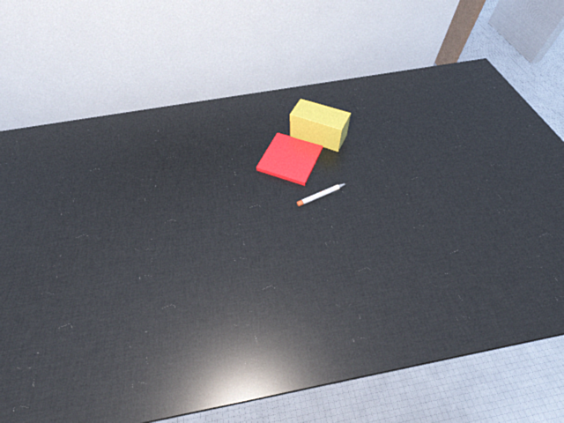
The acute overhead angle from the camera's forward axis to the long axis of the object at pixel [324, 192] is 68°.
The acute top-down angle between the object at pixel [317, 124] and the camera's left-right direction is 26°.
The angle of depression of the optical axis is 58°.
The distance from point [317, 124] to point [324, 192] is 5.2 inches.
